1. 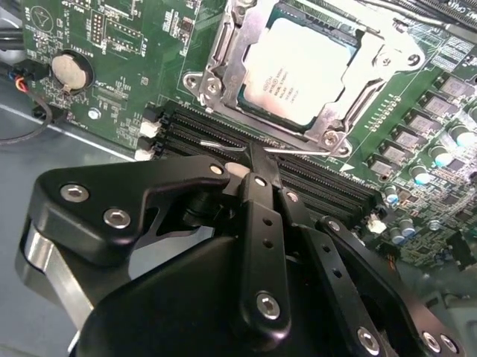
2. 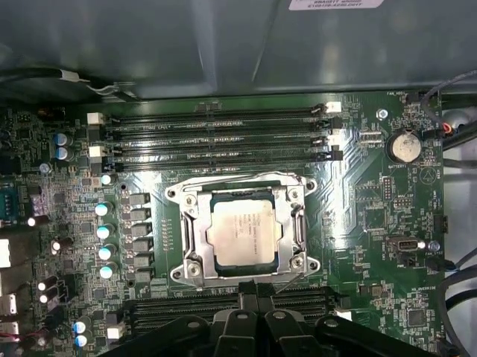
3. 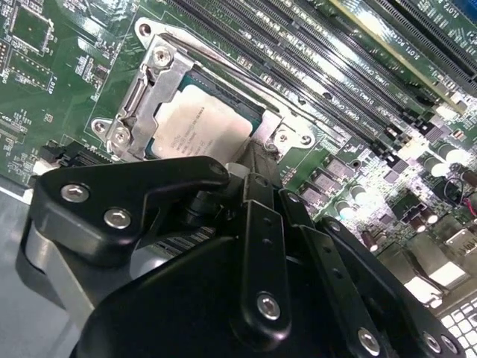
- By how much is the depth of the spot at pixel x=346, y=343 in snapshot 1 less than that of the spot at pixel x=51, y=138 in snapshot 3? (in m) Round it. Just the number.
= 0.10
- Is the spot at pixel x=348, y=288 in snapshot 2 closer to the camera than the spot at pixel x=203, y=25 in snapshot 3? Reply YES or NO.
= NO
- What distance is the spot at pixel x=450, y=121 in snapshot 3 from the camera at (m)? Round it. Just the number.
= 0.15
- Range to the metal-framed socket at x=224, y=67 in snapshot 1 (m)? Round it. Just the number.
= 0.15
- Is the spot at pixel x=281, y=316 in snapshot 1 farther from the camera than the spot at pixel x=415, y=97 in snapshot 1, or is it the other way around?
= spot at pixel x=415, y=97 in snapshot 1
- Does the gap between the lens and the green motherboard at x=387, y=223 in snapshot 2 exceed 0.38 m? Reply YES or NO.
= NO
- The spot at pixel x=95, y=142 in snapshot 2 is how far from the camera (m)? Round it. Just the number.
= 0.19
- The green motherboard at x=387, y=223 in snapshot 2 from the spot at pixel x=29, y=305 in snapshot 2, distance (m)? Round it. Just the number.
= 0.25
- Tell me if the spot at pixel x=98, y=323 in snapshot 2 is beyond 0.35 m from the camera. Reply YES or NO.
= NO
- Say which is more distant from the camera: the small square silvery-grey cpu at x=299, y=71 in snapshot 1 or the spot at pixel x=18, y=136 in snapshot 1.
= spot at pixel x=18, y=136 in snapshot 1
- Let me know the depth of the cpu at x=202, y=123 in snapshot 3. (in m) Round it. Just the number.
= 0.15
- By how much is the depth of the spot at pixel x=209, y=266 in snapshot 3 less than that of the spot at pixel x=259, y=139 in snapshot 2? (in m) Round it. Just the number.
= 0.13
